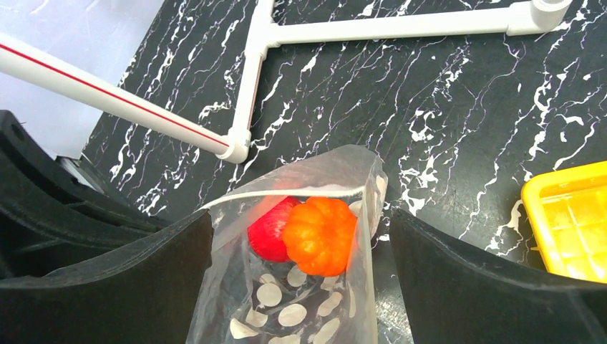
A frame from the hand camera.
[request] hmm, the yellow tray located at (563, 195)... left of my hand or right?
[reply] Right
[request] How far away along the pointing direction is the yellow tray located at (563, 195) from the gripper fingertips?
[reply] 3.8 in
